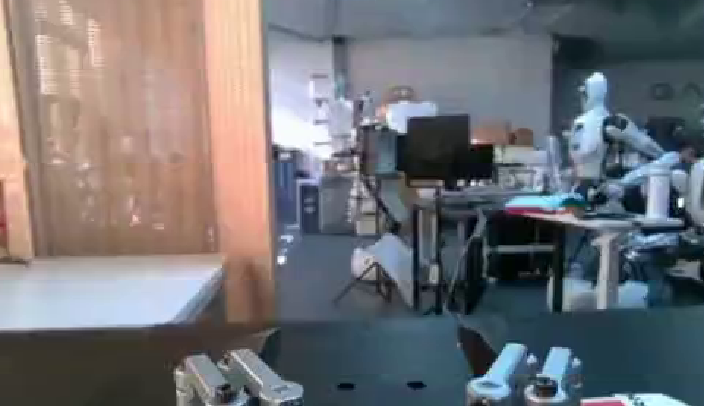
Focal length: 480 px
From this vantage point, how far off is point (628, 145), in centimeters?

297.4cm

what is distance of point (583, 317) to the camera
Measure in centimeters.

70.9cm

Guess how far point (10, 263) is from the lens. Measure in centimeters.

117.1cm

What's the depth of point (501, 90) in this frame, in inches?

289.7in

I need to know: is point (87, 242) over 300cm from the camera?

No

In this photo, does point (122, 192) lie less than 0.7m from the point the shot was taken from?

No

